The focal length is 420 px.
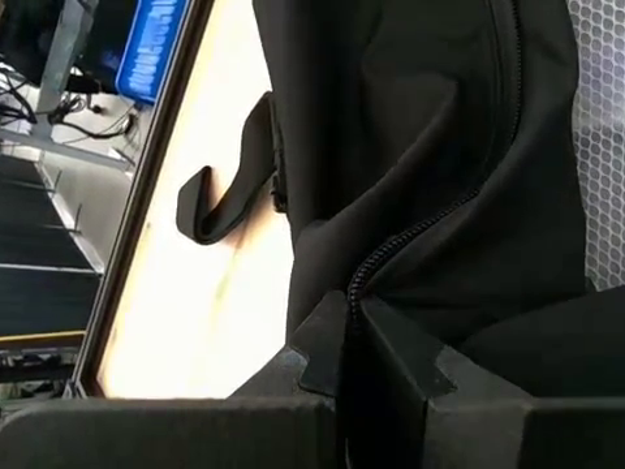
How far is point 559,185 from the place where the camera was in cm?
14.4

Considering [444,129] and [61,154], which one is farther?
[61,154]

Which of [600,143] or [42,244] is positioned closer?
[600,143]

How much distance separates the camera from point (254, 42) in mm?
381

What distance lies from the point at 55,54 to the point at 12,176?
194.3 centimetres

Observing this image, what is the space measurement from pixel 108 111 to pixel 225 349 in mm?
3125

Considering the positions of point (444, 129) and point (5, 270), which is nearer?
point (444, 129)

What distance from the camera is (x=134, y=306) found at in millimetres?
471

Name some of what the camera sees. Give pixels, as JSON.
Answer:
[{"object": "zipper", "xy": [396, 241]}]

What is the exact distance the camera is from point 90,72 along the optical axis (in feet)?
7.707

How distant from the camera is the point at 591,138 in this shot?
6.08 inches

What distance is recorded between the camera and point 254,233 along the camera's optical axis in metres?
0.338

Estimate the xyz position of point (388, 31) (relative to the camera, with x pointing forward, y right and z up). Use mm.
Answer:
(174, 31, 84)

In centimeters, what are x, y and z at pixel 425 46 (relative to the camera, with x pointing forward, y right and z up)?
(16.5, 4.4, 7.4)

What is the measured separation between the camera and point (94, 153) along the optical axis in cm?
274.4

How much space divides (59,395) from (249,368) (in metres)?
3.290

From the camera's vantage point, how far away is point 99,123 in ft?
9.850

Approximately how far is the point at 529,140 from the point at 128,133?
314.9 centimetres
